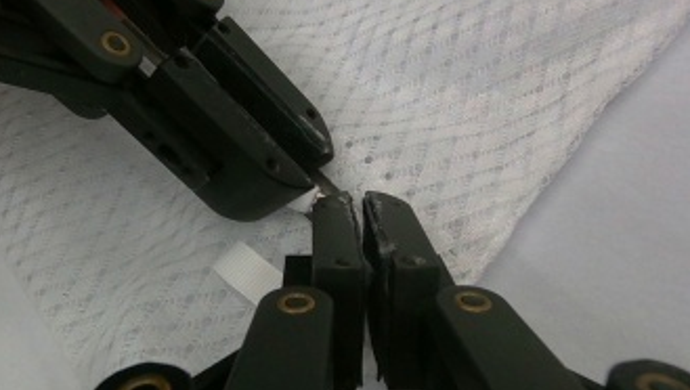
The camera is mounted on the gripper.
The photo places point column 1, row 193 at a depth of 14 cm.
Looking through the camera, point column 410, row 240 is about 8 cm away.
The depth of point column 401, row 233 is 8 cm.
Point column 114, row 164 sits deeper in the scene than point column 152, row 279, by 3 cm.
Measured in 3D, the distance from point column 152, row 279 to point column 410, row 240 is 6 cm.
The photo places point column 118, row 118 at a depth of 9 cm.
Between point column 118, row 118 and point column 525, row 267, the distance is 9 cm.
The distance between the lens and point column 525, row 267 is 11 cm.
